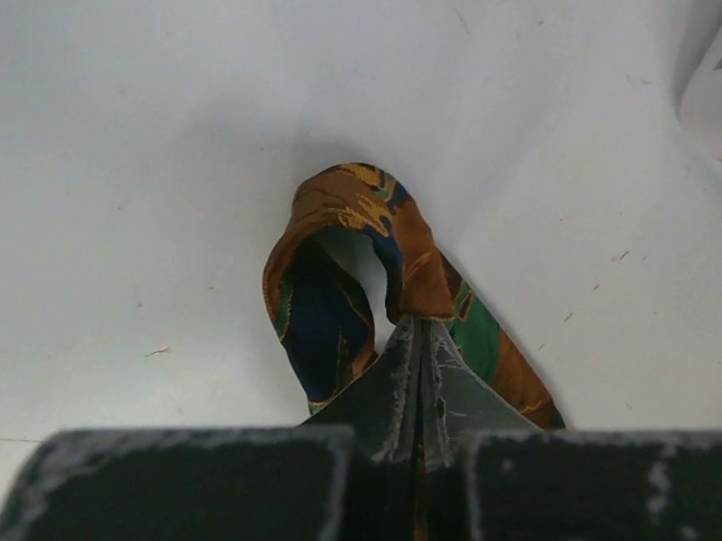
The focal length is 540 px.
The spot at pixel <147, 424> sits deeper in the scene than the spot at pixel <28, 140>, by 2.4 cm.
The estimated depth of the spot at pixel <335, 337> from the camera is 14.7 cm.
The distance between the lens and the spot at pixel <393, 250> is 13.9 cm.
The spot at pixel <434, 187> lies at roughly 15.9 cm from the camera.
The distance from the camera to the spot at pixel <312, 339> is 14.4 cm.
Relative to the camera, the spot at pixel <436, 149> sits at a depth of 15.6 cm.
